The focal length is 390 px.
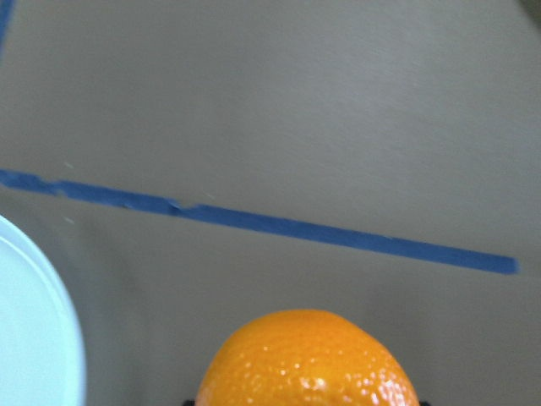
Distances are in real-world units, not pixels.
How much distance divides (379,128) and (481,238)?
0.086 m

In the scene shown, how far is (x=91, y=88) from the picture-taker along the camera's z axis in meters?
0.232

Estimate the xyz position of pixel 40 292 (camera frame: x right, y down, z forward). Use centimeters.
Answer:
(-12.3, 4.8, 20.7)

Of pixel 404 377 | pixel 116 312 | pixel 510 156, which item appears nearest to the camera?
pixel 404 377

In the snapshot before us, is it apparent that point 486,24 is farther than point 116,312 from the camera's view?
Yes

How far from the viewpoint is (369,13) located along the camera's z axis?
249mm

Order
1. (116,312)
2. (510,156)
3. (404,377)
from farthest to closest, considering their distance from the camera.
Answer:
(510,156) → (116,312) → (404,377)

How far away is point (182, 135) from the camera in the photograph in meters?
0.229

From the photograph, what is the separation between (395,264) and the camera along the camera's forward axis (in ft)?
0.723

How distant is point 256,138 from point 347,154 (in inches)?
2.16

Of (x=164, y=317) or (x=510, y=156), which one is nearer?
(x=164, y=317)

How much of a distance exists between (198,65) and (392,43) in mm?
122

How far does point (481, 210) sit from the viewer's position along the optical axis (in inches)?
8.98

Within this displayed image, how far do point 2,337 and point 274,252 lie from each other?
0.151 meters

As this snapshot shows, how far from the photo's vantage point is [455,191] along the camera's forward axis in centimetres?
22.9

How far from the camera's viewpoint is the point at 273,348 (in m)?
0.145

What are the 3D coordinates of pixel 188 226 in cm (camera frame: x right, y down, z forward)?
(-4.7, 1.4, 22.0)

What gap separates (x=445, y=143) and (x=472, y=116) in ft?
0.081

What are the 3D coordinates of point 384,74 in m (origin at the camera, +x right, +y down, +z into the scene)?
(0.069, -0.078, 0.241)

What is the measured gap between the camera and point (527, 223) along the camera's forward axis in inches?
8.96

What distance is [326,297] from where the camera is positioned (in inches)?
8.50

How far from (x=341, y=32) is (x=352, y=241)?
131mm

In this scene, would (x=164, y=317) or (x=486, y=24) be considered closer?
(x=164, y=317)
